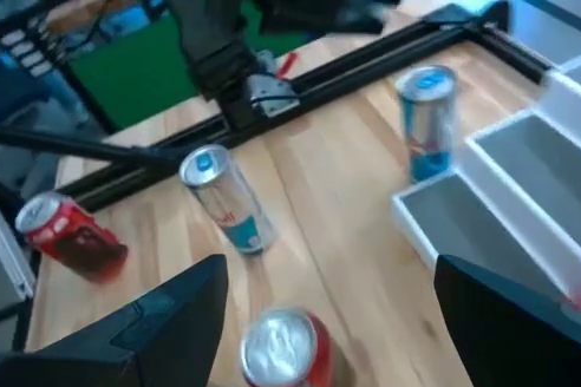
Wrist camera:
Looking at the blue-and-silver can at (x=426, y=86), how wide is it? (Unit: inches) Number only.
1.9

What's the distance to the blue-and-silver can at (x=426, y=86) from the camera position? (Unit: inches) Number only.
13.6

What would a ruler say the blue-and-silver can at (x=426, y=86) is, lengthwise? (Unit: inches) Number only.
4.2

